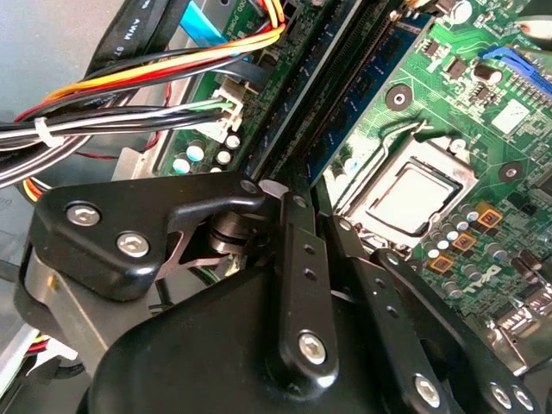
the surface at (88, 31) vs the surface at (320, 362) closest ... The surface at (320, 362)
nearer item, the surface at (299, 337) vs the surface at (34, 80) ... The surface at (299, 337)
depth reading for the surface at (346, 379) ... 7cm
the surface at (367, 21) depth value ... 13cm
